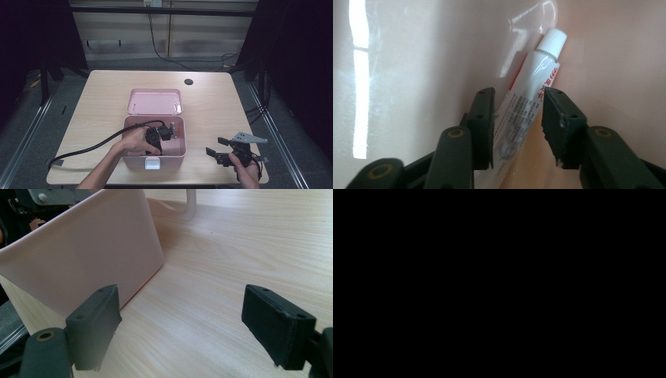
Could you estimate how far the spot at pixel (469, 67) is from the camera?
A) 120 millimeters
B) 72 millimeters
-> A
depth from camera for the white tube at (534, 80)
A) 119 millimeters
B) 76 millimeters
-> A
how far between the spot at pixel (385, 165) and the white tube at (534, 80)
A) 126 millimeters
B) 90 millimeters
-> B
